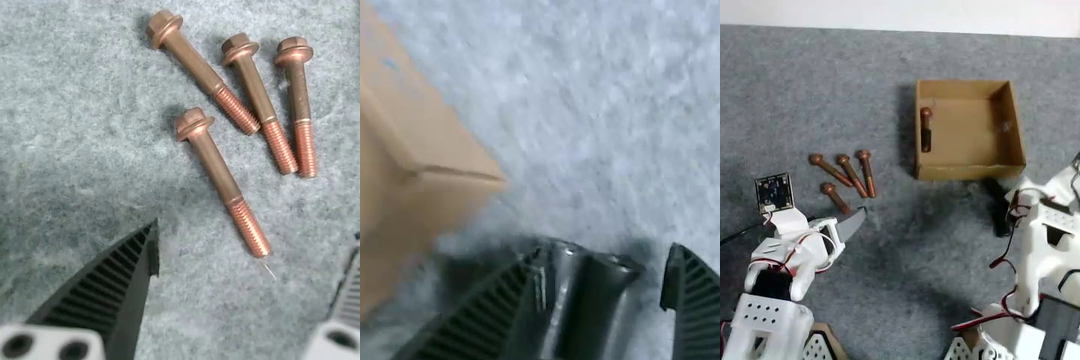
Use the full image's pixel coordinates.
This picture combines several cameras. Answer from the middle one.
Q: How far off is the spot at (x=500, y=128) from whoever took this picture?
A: 15.2cm
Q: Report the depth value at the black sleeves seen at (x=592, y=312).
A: 12.0cm
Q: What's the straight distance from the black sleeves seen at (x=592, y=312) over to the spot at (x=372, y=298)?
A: 8.3cm
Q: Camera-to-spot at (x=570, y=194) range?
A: 14.2cm
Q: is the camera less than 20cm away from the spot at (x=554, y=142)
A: yes
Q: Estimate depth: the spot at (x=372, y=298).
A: 15.8cm
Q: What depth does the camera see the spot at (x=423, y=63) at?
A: 16.4cm
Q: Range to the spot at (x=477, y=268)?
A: 15.1cm
